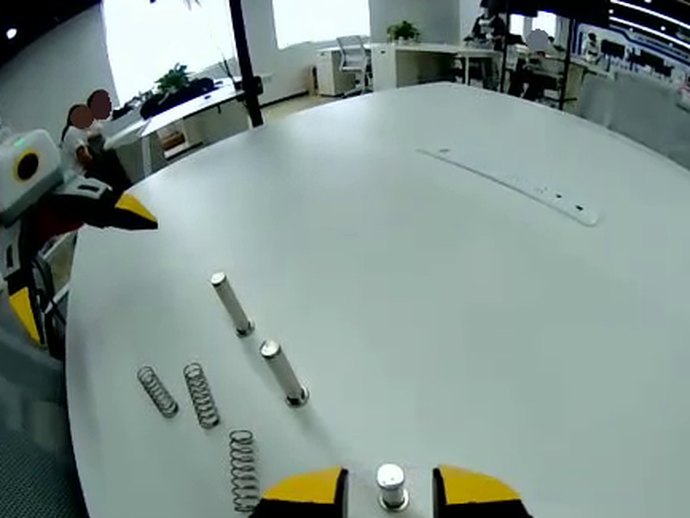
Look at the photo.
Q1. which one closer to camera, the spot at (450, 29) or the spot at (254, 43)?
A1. spot at (254, 43)

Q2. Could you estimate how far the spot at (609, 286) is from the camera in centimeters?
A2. 24.7

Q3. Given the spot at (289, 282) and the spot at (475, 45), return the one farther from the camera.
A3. spot at (475, 45)

